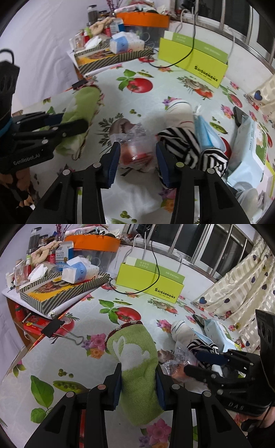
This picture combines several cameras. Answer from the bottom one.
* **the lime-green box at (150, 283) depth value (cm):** 39.3
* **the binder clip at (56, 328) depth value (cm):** 16.7
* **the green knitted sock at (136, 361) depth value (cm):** 10.1
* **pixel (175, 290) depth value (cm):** 39.9
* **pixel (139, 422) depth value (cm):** 8.3
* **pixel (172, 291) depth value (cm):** 40.5
